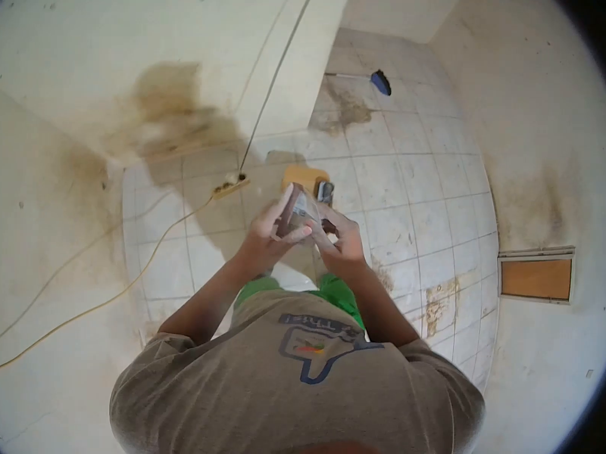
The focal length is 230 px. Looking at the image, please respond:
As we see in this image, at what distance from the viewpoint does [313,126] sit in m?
1.56

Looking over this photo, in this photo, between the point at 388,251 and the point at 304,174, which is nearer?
the point at 304,174

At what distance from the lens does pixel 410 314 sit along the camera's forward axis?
1510mm

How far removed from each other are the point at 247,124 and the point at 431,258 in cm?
157.3

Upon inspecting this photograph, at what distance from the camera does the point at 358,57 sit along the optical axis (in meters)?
1.61

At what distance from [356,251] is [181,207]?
130.0cm

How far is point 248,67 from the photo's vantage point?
0.80 meters

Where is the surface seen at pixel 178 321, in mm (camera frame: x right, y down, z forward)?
(-229, 181, 367)

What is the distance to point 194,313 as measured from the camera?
37.5cm

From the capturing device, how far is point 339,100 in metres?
1.57

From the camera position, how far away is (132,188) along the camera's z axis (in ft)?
4.18

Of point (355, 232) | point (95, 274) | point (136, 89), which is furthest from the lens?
point (95, 274)

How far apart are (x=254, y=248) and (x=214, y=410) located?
25.7 centimetres

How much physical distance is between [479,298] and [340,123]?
75.68 inches

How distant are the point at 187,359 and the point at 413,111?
2140mm

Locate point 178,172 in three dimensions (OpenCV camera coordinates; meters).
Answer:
(-0.796, -0.354, 1.325)

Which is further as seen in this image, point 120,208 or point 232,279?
point 120,208

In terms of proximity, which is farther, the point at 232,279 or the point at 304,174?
the point at 304,174

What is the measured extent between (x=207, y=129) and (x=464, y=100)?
247.9cm

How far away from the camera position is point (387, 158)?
61.18 inches

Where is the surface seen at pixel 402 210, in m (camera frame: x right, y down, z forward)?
(0.727, -0.116, 1.586)

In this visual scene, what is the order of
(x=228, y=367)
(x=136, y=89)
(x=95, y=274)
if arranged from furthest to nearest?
(x=95, y=274) → (x=136, y=89) → (x=228, y=367)

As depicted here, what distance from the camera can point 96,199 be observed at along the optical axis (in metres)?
1.00
